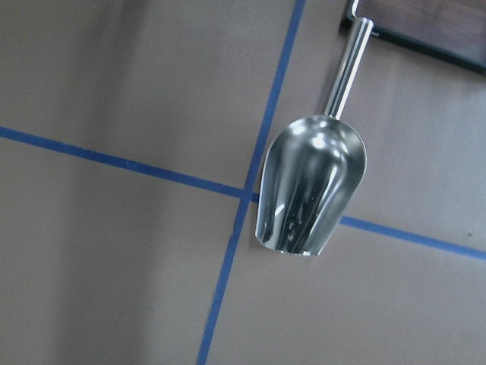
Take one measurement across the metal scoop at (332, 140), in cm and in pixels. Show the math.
True span ≈ 7.5 cm
Endpoints: (295, 121), (365, 158)
Apparent span = sqrt((365 - 295)^2 + (158 - 121)^2) = 79 px
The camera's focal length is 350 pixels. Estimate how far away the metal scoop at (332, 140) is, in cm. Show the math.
Distance from the camera = focal length * true span / apparent span = 350 * 7.5 / 79 = 33.2 cm
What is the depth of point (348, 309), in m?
0.382
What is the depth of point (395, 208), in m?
0.384
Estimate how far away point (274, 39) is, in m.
0.365
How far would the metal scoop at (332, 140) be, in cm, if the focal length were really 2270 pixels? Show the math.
Distance from the camera = focal length * true span / apparent span = 2270 * 7.5 / 79 = 215.5 cm
